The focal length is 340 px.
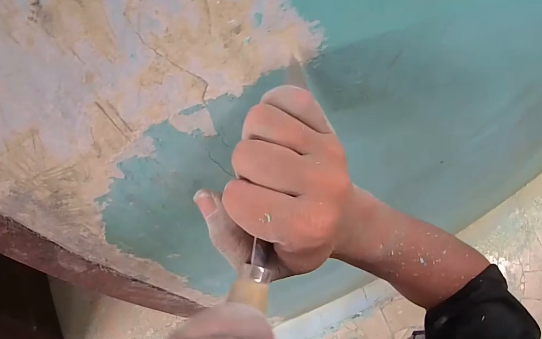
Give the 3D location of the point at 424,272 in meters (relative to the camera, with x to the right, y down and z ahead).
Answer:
(0.130, 0.085, 0.252)

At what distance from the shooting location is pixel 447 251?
26.6 centimetres

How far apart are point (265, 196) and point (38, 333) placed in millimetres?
1446

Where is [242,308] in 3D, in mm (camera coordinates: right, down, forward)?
(-12, 62, 140)

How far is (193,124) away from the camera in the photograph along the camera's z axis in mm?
208

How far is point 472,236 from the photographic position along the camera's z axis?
123.2 cm

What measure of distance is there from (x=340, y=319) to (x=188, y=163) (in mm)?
1212

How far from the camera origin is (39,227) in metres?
0.210

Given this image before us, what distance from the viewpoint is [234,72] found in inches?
7.43

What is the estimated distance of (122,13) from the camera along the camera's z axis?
12.8 centimetres

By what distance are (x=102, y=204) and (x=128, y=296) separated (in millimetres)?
230

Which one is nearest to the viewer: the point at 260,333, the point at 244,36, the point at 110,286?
the point at 260,333

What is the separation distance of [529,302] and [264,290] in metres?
1.606

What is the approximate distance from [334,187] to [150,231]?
197 mm

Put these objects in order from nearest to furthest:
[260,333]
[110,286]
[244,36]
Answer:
1. [260,333]
2. [244,36]
3. [110,286]

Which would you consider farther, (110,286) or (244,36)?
(110,286)

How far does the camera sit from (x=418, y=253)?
24.7 cm

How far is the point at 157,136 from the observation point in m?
0.202

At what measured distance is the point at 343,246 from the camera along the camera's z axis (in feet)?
0.686

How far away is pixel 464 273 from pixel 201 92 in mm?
272

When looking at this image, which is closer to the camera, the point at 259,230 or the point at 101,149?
the point at 259,230

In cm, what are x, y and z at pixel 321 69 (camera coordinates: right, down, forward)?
(3.4, -6.6, 21.4)
